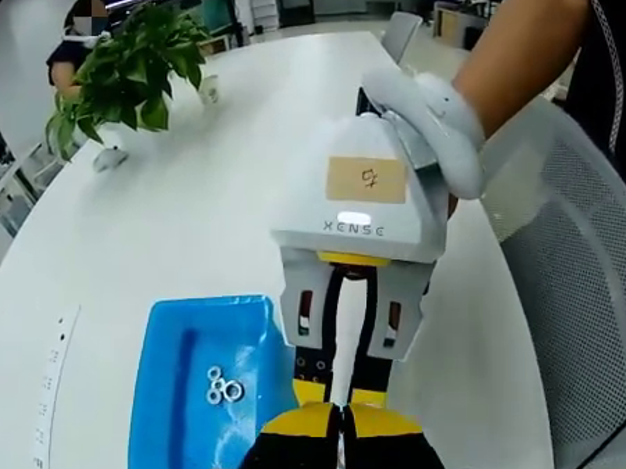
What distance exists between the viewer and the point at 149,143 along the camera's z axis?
0.64 m

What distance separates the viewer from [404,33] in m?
0.84

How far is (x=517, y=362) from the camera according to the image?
0.20m

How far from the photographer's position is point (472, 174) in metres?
0.09

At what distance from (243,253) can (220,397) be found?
167 millimetres

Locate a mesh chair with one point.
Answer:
(597, 299)

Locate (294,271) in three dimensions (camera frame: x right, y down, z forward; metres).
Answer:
(-0.010, 0.020, 0.164)

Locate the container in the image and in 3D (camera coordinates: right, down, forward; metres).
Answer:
[182,411], at (-0.127, 0.158, 0.217)

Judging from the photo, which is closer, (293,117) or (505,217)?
(505,217)

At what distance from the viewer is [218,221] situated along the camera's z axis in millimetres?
383

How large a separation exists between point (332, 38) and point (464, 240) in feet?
4.50

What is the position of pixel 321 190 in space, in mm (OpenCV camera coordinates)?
(3, -14, 96)

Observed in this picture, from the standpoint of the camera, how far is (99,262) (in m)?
0.38

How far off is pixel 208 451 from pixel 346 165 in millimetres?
250

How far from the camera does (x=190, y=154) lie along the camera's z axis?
536mm

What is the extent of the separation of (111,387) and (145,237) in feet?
0.73

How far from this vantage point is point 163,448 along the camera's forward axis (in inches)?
7.17

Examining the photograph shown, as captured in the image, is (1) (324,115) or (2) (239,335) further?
(1) (324,115)
